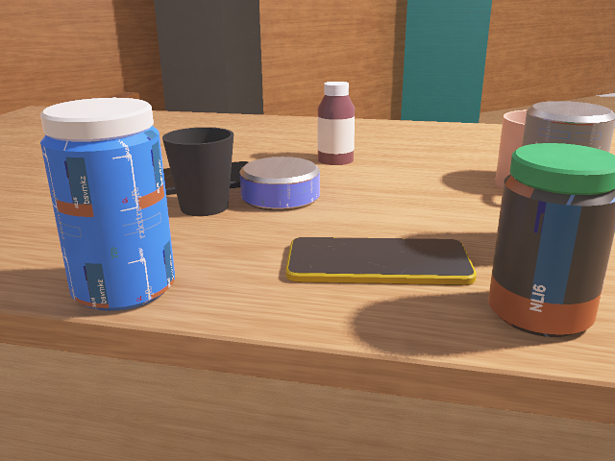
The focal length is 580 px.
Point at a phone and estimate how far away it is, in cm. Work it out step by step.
Position in the image: (380, 261)
Opposite edges: (287, 259), (471, 262)
Span in pixels = √((471 − 287)² + (262 − 259)²) = 184 px
True span ≈ 14.8 cm
Depth = focal length × true span / span in pixels = 580 × 14.8 / 184 = 46.7 cm
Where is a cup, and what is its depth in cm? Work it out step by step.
Position in the image: (201, 168)
Opposite edges: (171, 171), (230, 171)
Span in pixels = 230 − 171 = 59 px
True span ≈ 5.7 cm
Depth = focal length × true span / span in pixels = 580 × 5.7 / 59 = 56.0 cm
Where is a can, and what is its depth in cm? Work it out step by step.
Position in the image: (280, 183)
Opposite edges: (240, 183), (319, 183)
Span in pixels = 319 − 240 = 79 px
True span ≈ 8.2 cm
Depth = focal length × true span / span in pixels = 580 × 8.2 / 79 = 60.2 cm
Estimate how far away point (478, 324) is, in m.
0.40
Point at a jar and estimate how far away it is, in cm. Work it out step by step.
Position in the image: (553, 238)
Opposite edges: (542, 336), (567, 144)
Span in pixels = √((567 − 542)² + (336 − 144)²) = 194 px
True span ≈ 12.6 cm
Depth = focal length × true span / span in pixels = 580 × 12.6 / 194 = 37.7 cm
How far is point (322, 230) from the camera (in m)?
0.55
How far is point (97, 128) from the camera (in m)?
0.36
